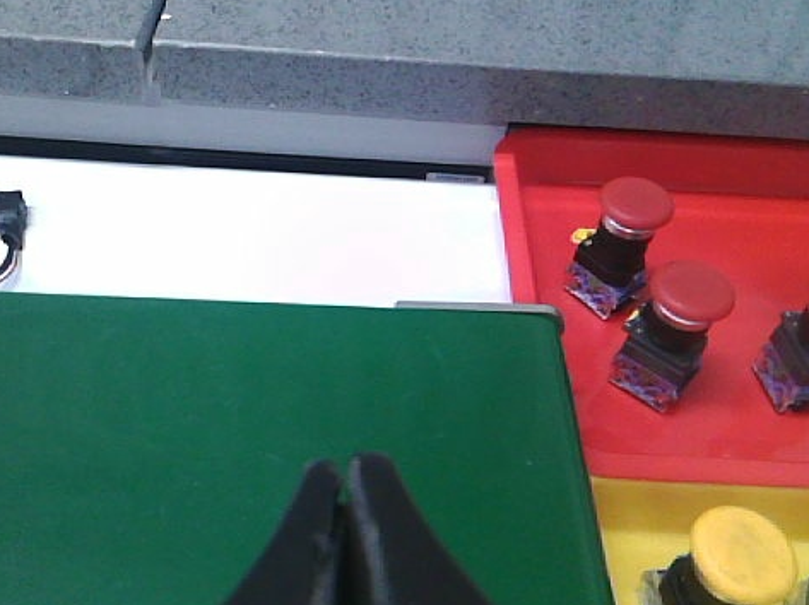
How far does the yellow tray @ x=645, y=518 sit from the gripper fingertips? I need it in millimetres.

312mm

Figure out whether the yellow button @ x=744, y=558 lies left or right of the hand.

right

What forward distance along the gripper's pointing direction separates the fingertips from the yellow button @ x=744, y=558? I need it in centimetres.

15.6cm

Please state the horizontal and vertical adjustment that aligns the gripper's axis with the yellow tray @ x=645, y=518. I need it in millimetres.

right by 135mm, down by 162mm

